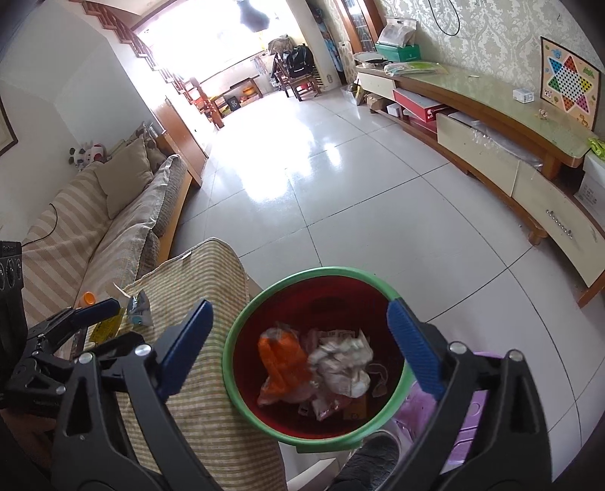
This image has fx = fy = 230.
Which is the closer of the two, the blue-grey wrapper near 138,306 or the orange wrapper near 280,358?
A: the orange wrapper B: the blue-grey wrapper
A
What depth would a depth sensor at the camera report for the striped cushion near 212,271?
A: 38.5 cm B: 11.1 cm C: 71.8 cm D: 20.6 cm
A
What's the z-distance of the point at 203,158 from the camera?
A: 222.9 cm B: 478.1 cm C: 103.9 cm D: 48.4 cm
A
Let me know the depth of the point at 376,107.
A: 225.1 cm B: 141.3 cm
B
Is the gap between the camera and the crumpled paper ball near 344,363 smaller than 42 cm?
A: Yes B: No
A
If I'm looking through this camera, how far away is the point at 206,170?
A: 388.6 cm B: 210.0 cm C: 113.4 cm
B
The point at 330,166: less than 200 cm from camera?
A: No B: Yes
B
